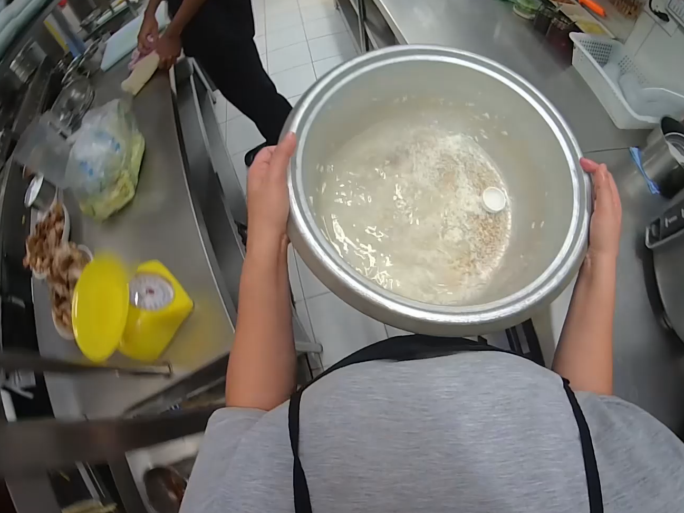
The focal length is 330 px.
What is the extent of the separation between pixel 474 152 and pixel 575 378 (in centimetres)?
39.0

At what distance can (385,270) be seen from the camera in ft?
1.451

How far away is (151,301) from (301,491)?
48.5 cm

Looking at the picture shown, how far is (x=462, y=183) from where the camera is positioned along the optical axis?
478 mm

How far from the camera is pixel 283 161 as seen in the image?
305 mm

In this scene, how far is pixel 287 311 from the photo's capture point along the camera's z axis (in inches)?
13.13

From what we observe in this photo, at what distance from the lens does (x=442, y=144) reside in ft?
1.632

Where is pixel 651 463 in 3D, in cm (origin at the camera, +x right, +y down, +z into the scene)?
(18.3, 12.7, 9.6)

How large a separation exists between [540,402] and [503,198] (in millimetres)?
368

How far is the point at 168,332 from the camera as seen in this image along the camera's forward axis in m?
0.540

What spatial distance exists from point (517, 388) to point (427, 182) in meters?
0.355

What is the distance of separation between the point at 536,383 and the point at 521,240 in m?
0.304

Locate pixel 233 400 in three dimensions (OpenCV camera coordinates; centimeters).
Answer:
(-12.3, 15.2, 31.5)

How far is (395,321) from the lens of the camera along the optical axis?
292 millimetres

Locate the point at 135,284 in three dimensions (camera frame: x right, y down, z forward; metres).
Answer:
(-0.408, 0.047, 0.539)

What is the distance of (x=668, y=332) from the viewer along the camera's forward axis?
1.241 feet

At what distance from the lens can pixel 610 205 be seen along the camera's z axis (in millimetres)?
265
